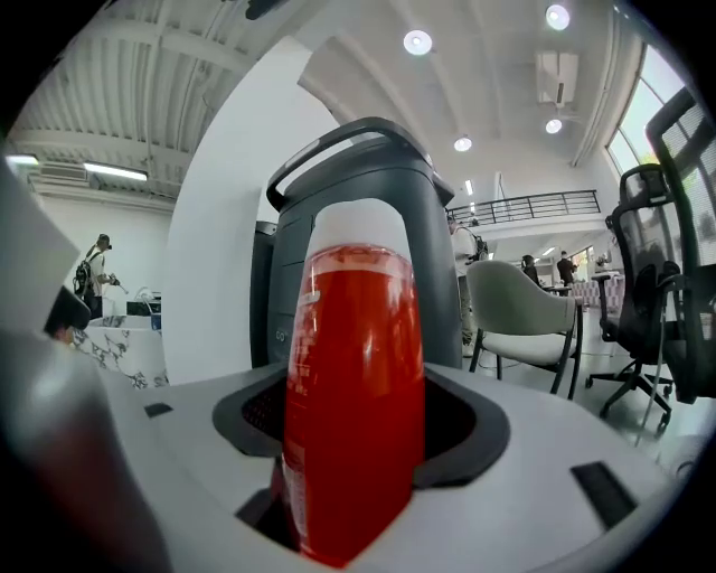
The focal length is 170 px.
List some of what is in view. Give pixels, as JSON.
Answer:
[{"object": "red bottle", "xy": [355, 379]}]

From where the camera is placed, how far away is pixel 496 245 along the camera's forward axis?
410.7cm

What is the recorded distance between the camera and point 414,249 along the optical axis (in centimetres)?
27.7

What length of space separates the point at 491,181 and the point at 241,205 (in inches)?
244.57

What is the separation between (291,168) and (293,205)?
0.10 m

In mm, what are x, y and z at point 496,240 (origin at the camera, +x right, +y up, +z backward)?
(3815, 1163, -3908)

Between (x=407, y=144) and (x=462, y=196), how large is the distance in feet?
19.44

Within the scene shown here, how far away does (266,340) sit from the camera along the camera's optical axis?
511mm

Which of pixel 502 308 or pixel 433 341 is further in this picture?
pixel 502 308

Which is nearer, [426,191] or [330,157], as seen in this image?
[426,191]

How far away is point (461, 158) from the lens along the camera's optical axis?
151.93 inches

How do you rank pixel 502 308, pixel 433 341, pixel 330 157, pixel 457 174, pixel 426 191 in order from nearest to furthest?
pixel 433 341 < pixel 426 191 < pixel 330 157 < pixel 502 308 < pixel 457 174

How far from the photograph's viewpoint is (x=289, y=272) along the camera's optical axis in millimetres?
416

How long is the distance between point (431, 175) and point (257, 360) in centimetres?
71.4

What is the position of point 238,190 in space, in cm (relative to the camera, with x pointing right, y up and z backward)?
(-36.6, 27.7, -41.6)

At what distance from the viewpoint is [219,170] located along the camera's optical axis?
1.194 feet

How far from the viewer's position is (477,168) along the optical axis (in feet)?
12.82

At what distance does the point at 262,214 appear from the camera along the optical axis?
77.9cm
